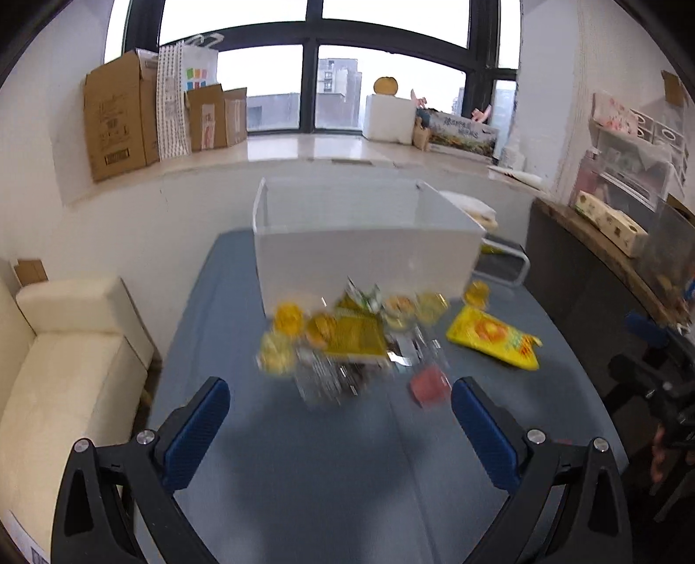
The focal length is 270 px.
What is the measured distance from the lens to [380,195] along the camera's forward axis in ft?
1.550

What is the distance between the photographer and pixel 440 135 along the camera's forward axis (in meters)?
0.797

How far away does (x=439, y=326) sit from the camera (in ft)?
1.109

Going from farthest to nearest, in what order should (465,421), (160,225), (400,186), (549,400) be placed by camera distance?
(160,225) → (400,186) → (549,400) → (465,421)

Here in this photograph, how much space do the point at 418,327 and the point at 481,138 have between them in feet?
2.850

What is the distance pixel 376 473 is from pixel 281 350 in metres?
0.151

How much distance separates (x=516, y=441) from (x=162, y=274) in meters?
0.786

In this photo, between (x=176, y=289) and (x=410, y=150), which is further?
(x=410, y=150)

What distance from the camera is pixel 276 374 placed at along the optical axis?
262mm

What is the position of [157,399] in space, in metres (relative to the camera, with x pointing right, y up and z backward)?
(-0.204, -0.121, -0.215)

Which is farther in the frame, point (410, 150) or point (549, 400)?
point (410, 150)

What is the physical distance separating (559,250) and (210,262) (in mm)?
1099

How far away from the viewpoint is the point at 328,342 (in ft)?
0.917

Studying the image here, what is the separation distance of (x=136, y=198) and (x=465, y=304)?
2.391 feet

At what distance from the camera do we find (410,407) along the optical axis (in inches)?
9.55

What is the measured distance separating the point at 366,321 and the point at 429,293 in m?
0.112

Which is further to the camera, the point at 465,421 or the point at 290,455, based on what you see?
the point at 290,455

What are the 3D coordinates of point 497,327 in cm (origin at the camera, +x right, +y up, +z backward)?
(19.9, -5.7, -31.5)

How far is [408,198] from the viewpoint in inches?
19.14

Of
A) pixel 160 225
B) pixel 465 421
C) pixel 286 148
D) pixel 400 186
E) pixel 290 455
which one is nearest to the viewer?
pixel 465 421

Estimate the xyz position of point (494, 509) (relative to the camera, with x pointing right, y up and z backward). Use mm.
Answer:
(136, -201, -149)

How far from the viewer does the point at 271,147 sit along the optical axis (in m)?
0.658

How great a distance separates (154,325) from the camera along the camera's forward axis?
2.323ft
